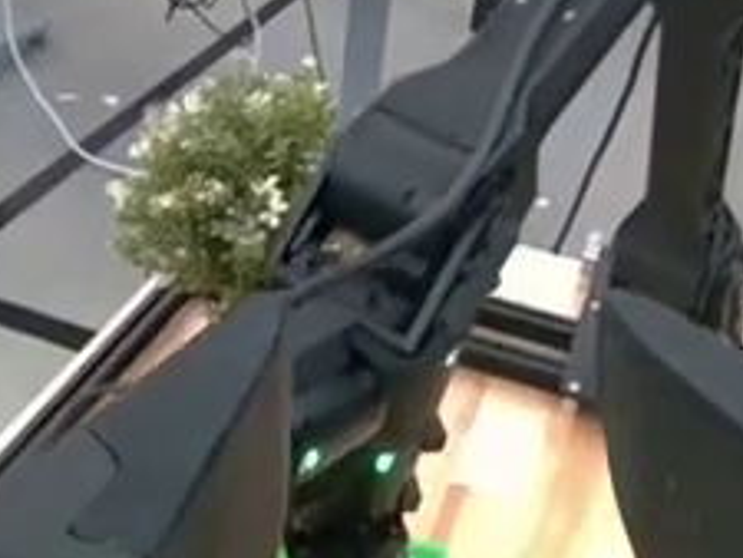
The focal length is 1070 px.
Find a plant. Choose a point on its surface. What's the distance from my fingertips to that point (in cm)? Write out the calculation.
Where the fingertips would meet: at (451, 348), depth ≈ 11.0 cm
Plant: at (229, 150), depth ≈ 70.1 cm
Forward = object depth - fingertip depth = 70.1 - 11.0 = 59.1 cm
Right of the fingertips ≈ -9.0 cm
Down from the fingertips ≈ -2.6 cm
Total distance = √(forward² + right² + down²) = √(59.1² + (-9.0)² + (-2.6)²) = 59.8 cm
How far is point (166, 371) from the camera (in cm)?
8.5
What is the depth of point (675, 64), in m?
0.609
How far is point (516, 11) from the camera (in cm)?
46.3
